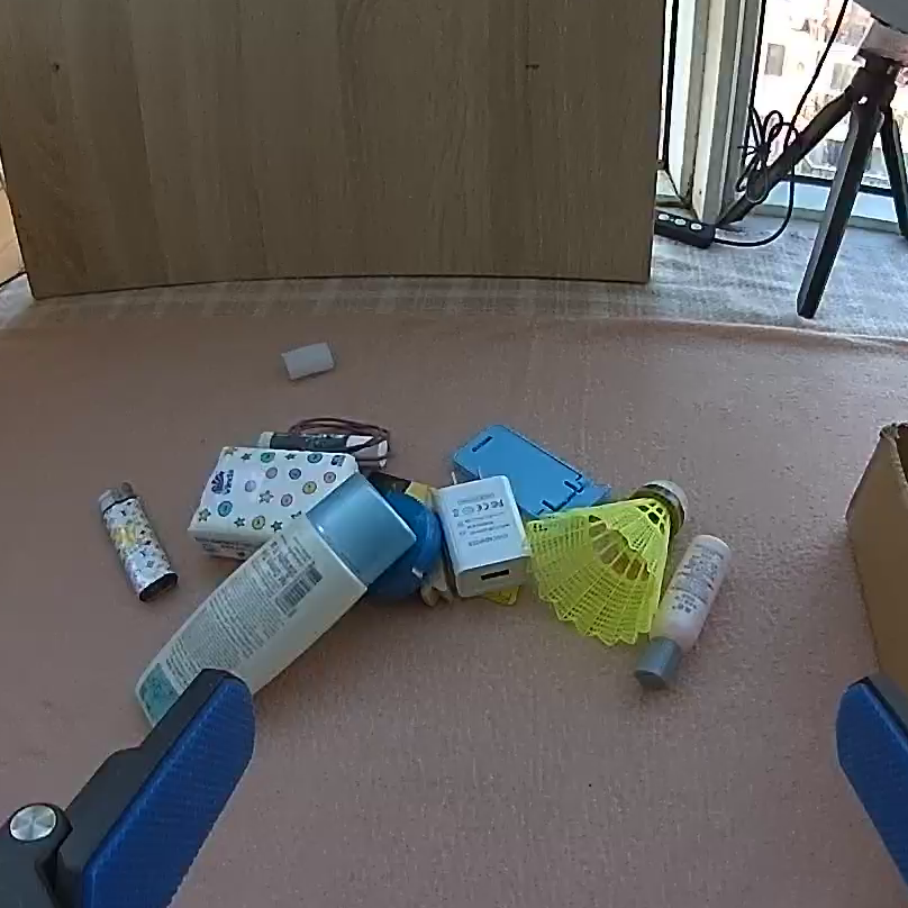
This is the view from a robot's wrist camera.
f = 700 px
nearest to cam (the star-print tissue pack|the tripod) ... the star-print tissue pack
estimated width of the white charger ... 4 centimeters
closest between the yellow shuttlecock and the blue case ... the yellow shuttlecock
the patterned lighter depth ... 31 centimeters
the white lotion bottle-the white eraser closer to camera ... the white lotion bottle
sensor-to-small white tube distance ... 28 centimeters
